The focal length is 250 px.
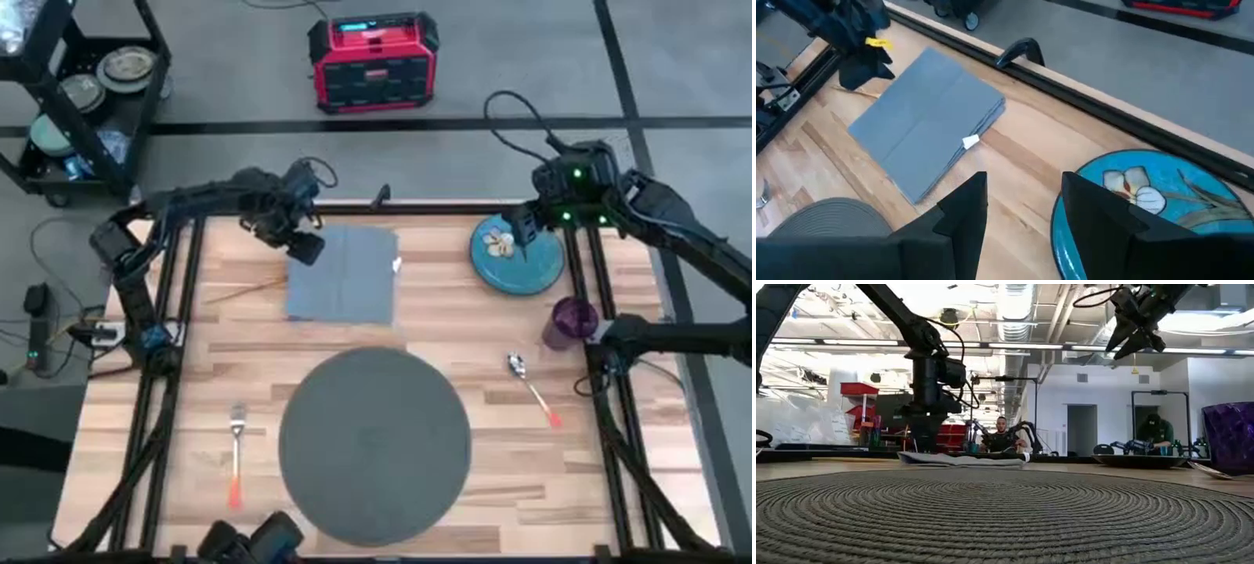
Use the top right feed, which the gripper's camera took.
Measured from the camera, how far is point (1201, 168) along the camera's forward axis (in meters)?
0.29

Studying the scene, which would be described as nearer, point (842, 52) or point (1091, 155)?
point (1091, 155)

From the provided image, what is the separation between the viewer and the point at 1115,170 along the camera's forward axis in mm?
328

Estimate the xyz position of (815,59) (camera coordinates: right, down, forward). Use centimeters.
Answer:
(-48.2, -20.9, 64.3)

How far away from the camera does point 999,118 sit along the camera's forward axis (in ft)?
1.41

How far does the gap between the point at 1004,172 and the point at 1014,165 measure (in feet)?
0.06

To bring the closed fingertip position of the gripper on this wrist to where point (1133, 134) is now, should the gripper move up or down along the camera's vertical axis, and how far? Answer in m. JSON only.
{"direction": "up", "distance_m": 0.027}

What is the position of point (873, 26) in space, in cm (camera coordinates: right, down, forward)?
(-21.0, -18.4, 40.4)

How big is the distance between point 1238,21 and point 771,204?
74.09 inches

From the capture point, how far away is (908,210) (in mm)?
411

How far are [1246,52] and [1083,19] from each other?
2.581 ft

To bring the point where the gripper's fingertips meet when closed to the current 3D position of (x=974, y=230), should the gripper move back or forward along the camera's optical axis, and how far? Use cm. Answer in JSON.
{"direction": "back", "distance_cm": 3.3}

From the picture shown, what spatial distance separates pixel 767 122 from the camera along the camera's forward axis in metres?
0.58

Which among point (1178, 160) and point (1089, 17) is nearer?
point (1178, 160)

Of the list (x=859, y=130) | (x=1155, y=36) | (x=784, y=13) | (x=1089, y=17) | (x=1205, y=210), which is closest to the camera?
(x=1205, y=210)

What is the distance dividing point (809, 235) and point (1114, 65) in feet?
4.56

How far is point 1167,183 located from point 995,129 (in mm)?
252

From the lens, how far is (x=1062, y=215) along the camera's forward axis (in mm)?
318

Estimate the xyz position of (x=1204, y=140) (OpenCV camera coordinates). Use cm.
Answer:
(25.5, 0.0, 31.7)

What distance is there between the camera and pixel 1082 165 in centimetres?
33.3

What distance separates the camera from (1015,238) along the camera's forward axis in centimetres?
34.4

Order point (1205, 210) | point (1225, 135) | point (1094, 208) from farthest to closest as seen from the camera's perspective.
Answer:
1. point (1225, 135)
2. point (1205, 210)
3. point (1094, 208)

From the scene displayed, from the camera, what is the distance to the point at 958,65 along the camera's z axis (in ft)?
1.66

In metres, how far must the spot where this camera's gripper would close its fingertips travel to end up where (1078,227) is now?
0.03

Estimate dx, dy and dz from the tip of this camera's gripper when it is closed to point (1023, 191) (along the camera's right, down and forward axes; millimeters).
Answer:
(19, 56, 258)

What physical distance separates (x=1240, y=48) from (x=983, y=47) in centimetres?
134.2
